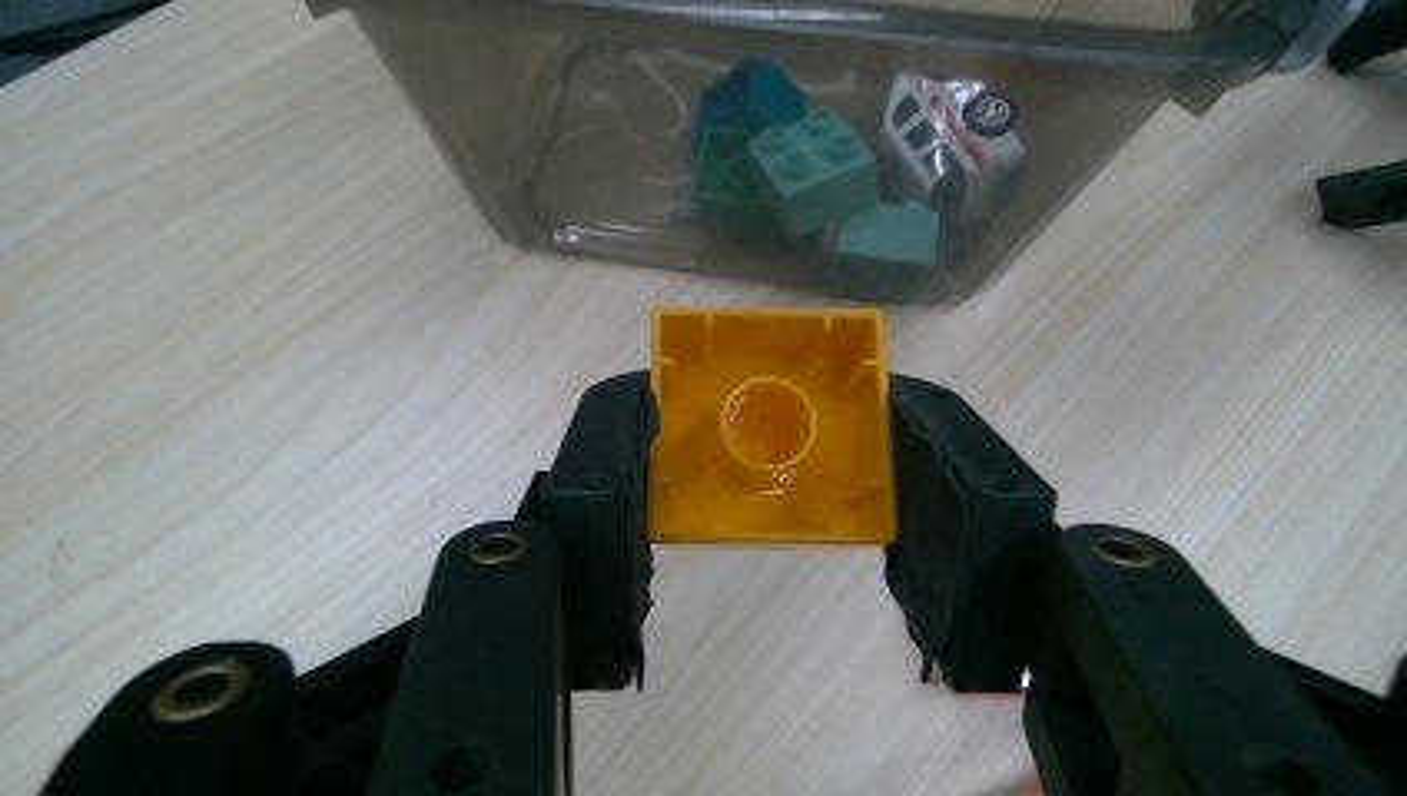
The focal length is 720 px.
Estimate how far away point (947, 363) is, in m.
0.257
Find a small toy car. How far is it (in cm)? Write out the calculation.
Position in the image: (950, 144)
Edge pixels: (880, 142), (1022, 157)
Apparent size = sqrt((1022 - 880)^2 + (157 - 142)^2) = 143 px
Actual size ≈ 3.6 cm
Distance from the camera = focal length * actual size / apparent size = 720 * 3.6 / 143 = 18.1 cm
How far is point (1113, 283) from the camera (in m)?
0.269
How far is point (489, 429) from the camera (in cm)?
24.7
